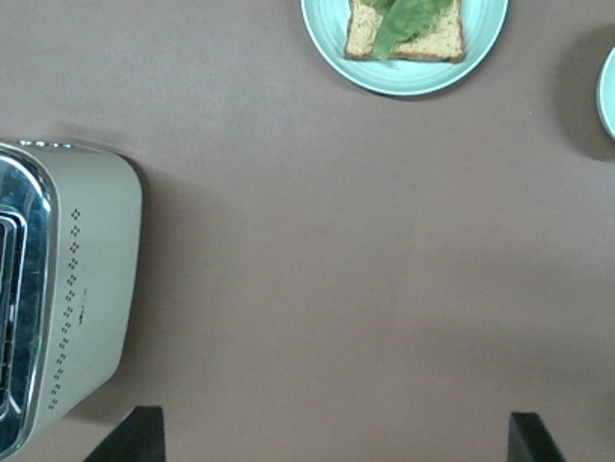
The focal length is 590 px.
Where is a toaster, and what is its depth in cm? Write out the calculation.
Location: (32, 222)
Opposite edges: (14, 141), (14, 452)
Apparent span = 452 − 141 = 311 px
Actual span ≈ 24.0 cm
Distance from the camera = focal length × actual span / apparent span = 590 × 24.0 / 311 = 45.5 cm
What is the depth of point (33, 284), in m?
0.432
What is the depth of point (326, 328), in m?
0.613
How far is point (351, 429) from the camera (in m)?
0.623
